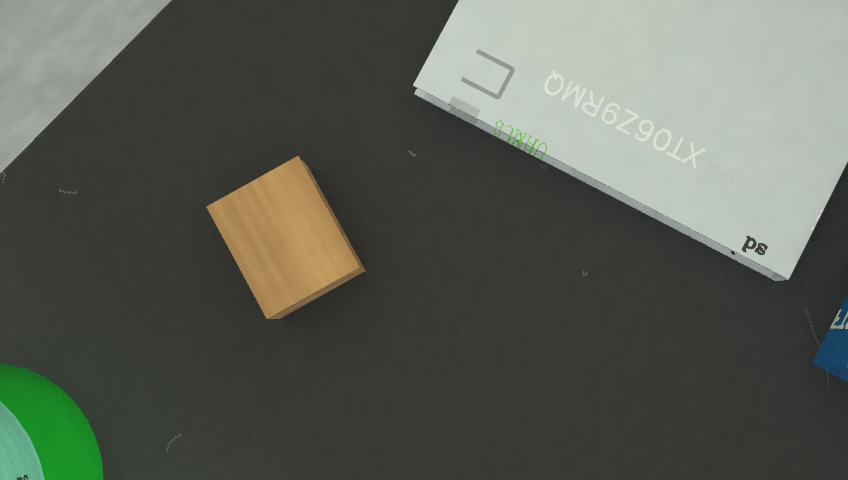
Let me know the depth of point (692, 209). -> approximately 0.273 m
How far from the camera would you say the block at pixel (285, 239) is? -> approximately 0.267 m
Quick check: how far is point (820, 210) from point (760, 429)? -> approximately 0.069 m
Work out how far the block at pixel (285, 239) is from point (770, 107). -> approximately 0.152 m
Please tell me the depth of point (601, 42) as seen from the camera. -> approximately 0.278 m
